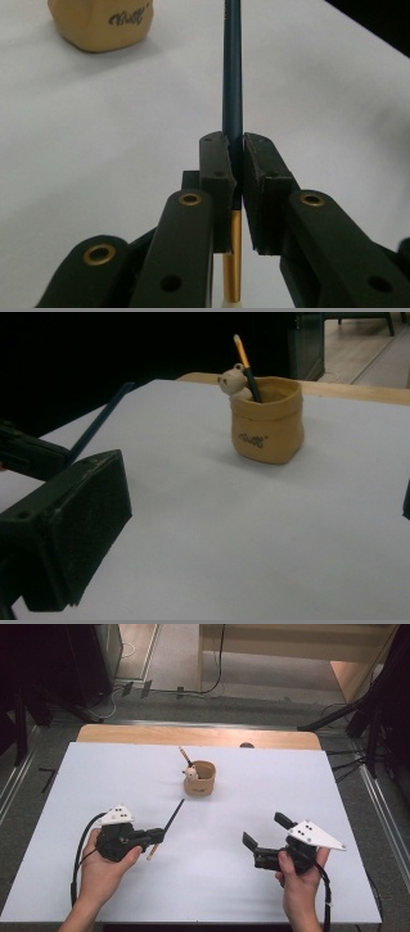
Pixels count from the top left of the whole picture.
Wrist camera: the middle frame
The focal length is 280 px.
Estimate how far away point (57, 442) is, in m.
0.454
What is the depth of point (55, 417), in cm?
108.1
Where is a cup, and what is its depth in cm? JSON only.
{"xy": [267, 428], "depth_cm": 28.6}
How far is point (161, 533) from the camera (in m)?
0.262
